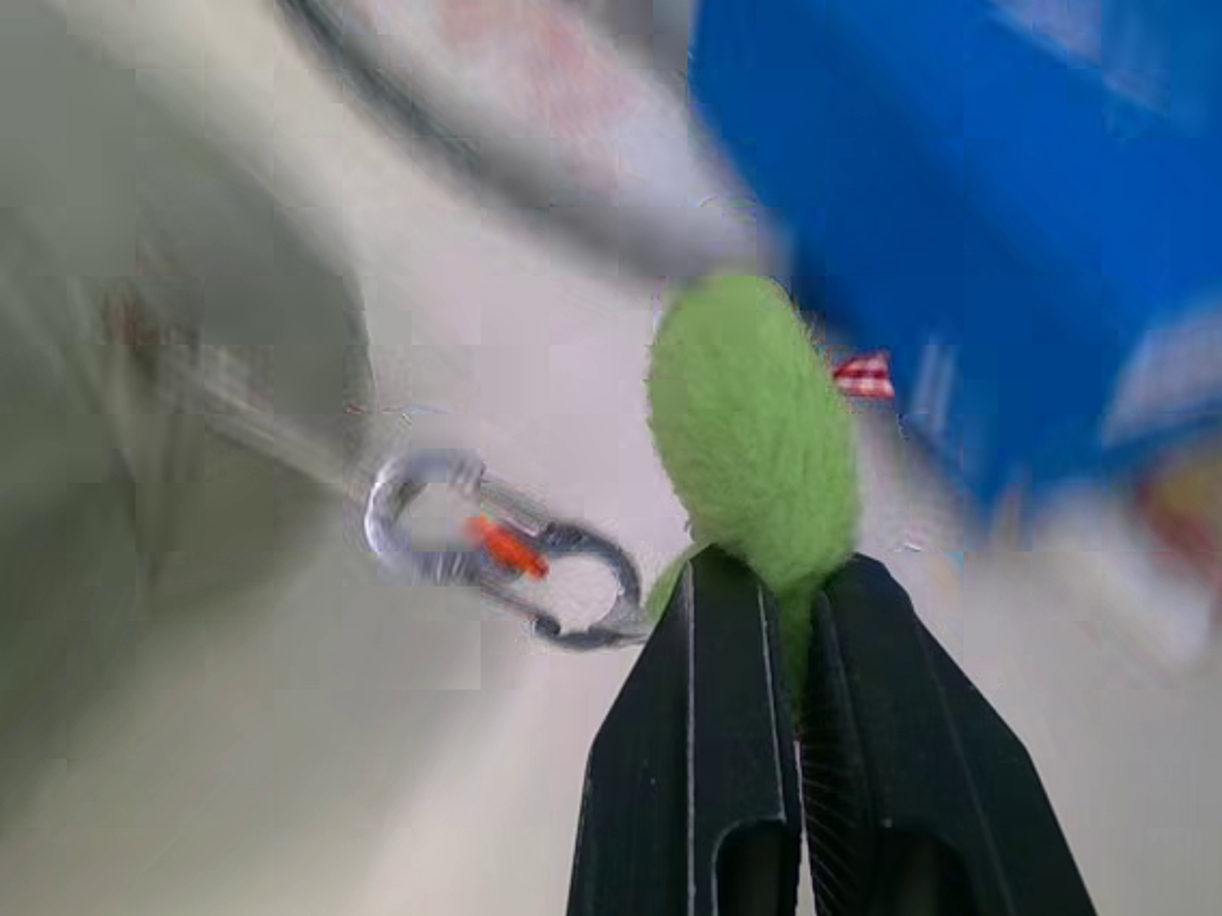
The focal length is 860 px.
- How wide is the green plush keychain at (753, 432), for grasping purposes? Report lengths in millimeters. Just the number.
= 19
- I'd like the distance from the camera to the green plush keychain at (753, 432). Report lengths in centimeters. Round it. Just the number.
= 8
